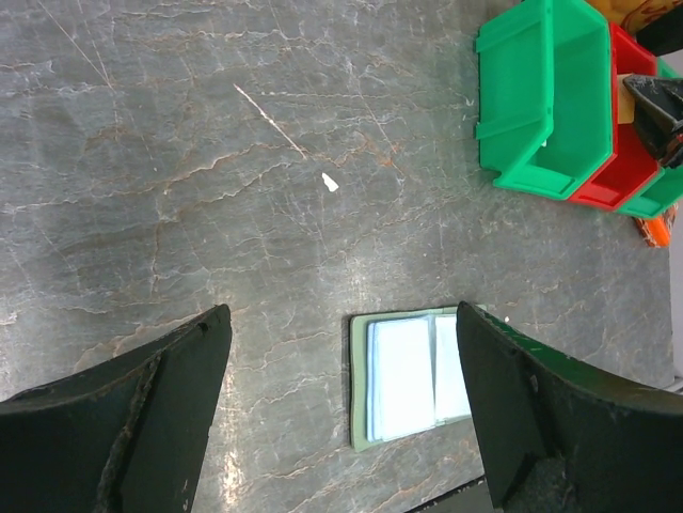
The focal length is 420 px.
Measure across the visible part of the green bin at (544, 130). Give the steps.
True span ≈ 13.2 cm
Edge pixels: (480, 99), (610, 99)
Span in the image = 610 - 480 = 130 px
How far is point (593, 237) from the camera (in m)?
0.553
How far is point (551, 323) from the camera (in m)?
0.487
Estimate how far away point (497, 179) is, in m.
0.394
